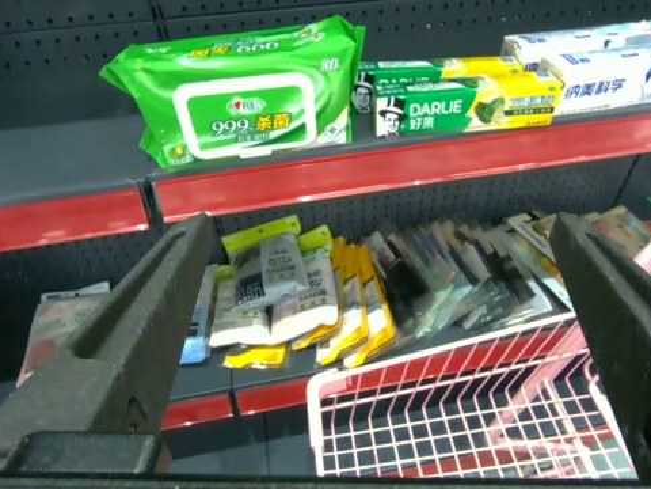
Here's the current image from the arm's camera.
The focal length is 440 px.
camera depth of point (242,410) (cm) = 74.0
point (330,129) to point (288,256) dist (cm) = 40.3
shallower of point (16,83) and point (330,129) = point (330,129)
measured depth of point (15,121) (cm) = 54.0
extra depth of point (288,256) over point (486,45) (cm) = 15.2
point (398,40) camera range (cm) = 66.9
